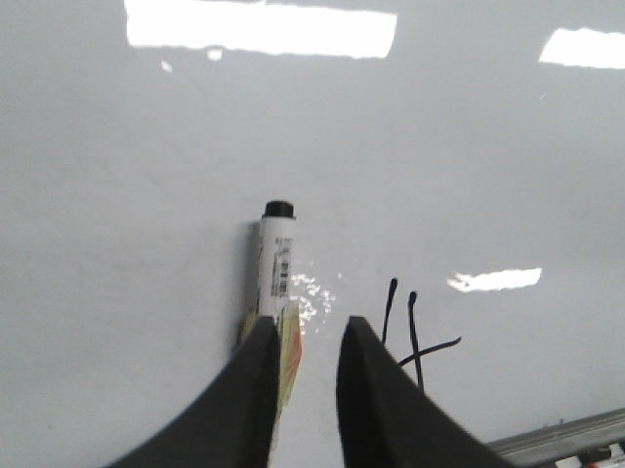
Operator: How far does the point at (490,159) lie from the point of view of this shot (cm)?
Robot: 28.8 cm
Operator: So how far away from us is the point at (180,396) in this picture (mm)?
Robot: 221 mm
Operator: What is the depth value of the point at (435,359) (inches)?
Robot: 10.7 in
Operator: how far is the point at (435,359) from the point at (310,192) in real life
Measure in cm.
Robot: 11.9 cm
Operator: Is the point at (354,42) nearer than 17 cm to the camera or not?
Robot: no
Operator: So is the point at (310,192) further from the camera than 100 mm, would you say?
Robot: yes
